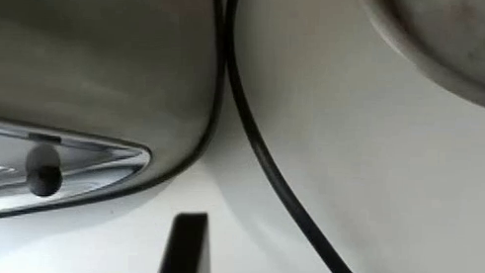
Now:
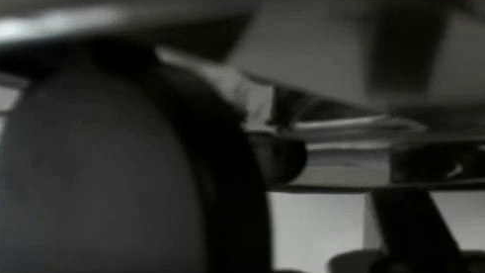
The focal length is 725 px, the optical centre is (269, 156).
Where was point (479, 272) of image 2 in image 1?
on the gripper
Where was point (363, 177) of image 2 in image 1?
[9, 205]
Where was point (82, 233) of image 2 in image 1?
out of view
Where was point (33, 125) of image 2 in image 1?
out of view
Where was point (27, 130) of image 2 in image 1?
out of view
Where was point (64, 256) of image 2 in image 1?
out of view
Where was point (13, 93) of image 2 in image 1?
out of view
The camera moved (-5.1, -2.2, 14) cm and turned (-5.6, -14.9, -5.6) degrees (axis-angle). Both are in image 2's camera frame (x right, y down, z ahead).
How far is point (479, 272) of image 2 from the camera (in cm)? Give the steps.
Same point in image 1: it moves with the camera, so can't triangulate
Estimated depth ≈ 12.7 cm
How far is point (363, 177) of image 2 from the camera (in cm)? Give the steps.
Same point in image 1: (9, 205)
Lens distortion: small
Corrected for the turn = (9, 205) rotated by (5.6, 14.9, 5.6) degrees = (208, 118)
Shift in x = 208 − 363 = -155 px
Pixels from centre = 208 − 269 = -61 px
Depth = (focal length × move right − pixels from centre × move ahead) ÷ shift = (725 × (-5.1) − (-61) × 14) ÷ (-155) = (-3697.5 − (-854)) ÷ (-155) = -2843.5 ÷ (-155) = 18.3 cm
